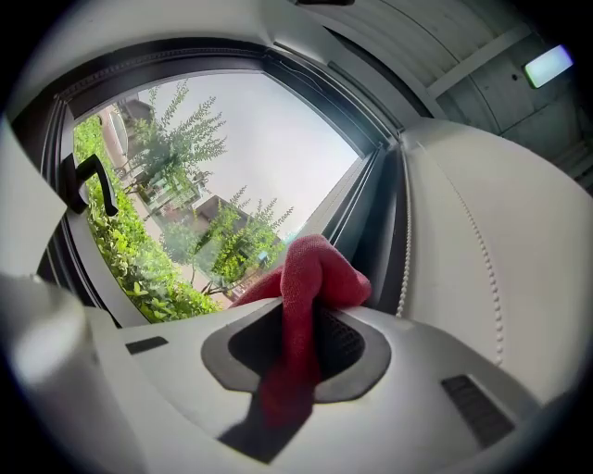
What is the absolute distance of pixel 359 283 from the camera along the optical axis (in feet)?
0.327

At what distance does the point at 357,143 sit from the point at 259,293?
0.632m

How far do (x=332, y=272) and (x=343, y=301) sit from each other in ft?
0.076

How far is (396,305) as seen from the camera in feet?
0.349

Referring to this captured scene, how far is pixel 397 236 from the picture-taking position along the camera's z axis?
155 mm

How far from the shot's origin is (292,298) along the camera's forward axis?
0.294 ft

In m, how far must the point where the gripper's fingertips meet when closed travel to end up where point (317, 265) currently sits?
0.037

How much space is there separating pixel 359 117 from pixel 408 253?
53.8 centimetres

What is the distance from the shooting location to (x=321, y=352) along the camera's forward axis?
83mm

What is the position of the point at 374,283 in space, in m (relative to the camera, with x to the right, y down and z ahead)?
(0.074, 0.049, 0.121)

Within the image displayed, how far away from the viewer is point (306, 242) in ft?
0.339

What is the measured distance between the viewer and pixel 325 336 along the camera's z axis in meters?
0.079

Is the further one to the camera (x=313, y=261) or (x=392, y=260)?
(x=392, y=260)

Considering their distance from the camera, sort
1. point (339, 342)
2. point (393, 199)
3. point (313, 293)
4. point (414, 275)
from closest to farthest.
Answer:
1. point (339, 342)
2. point (313, 293)
3. point (414, 275)
4. point (393, 199)

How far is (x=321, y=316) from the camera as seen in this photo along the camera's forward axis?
0.274 feet

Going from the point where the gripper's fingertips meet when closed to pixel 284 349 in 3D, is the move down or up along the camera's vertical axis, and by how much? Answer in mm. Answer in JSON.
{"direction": "down", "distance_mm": 29}

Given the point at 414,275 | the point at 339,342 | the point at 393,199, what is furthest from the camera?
the point at 393,199

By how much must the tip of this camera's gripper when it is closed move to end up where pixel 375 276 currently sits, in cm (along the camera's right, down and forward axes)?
(8.4, -1.0, 1.9)

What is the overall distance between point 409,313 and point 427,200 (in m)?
0.180

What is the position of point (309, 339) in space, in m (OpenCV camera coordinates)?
(0.008, 0.073, 0.083)

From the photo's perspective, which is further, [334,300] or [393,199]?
[393,199]

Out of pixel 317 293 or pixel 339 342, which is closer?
pixel 339 342

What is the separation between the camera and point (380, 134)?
42.1cm

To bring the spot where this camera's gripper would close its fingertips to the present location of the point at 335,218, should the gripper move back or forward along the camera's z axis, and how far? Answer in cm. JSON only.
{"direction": "forward", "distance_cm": 10.0}

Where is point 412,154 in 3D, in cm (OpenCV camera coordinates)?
(36.3, -25.2, 33.6)

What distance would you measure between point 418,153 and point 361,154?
0.253 metres

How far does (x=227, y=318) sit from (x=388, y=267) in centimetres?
14.7
